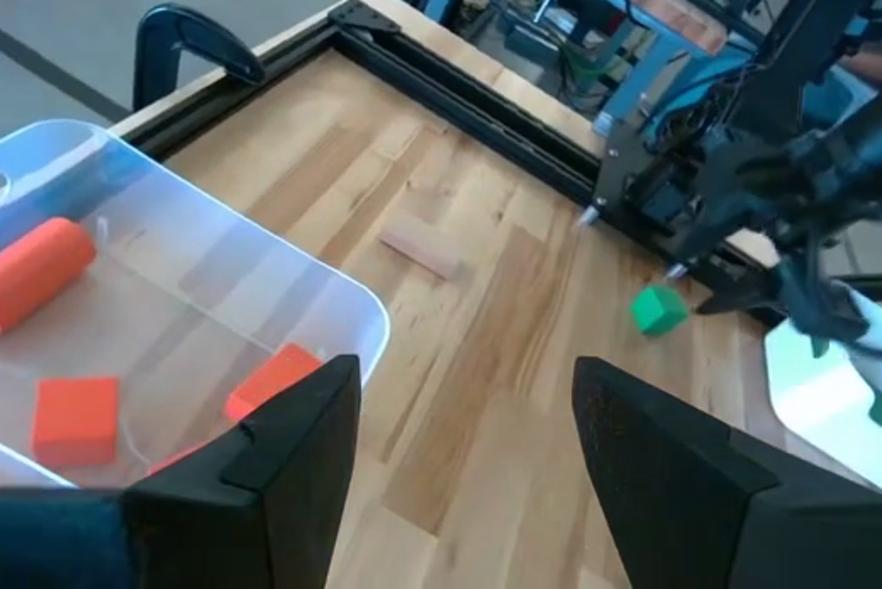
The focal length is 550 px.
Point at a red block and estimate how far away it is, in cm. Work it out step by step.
Location: (73, 438)
Edge pixels: (75, 379), (75, 465)
Apparent size = 465 - 379 = 86 px
Actual size ~ 3.8 cm
Distance from the camera = focal length * actual size / apparent size = 550 * 3.8 / 86 = 24.3 cm
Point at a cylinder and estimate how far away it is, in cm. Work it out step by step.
Location: (24, 275)
Edge pixels: (4, 247), (44, 305)
Apparent size = sqrt((44 - 4)**2 + (305 - 247)**2) = 70 px
Actual size ~ 3.2 cm
Distance from the camera = focal length * actual size / apparent size = 550 * 3.2 / 70 = 25.1 cm
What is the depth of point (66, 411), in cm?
23.5
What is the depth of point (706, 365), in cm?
48.5
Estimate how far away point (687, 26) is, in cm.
131.7
